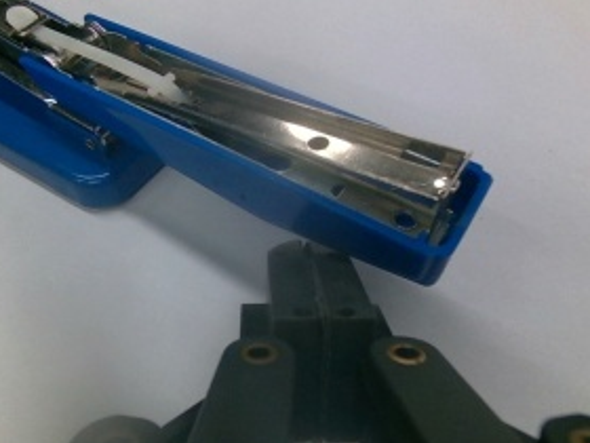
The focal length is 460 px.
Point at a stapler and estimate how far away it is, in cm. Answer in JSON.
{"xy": [87, 102], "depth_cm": 11.3}
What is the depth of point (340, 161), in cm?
8.9
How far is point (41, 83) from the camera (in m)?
0.120
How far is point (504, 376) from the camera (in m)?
0.104
